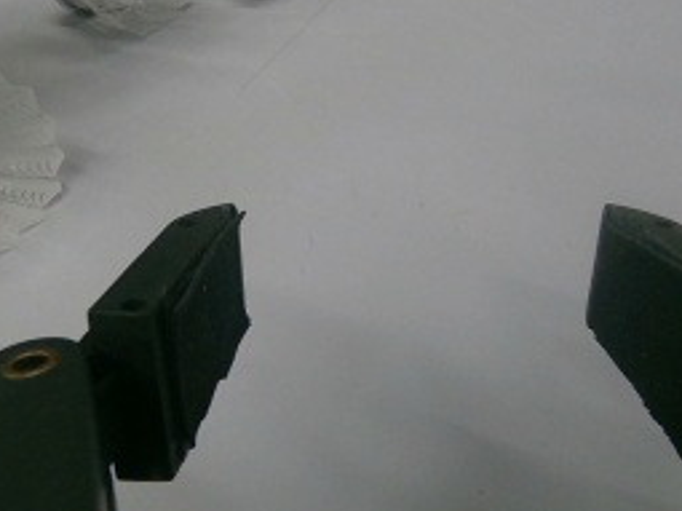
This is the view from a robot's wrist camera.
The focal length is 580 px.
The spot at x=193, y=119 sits 0.233 m from the camera.
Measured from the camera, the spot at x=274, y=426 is 0.139 m away.
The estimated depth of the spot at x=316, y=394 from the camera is 0.142 m.
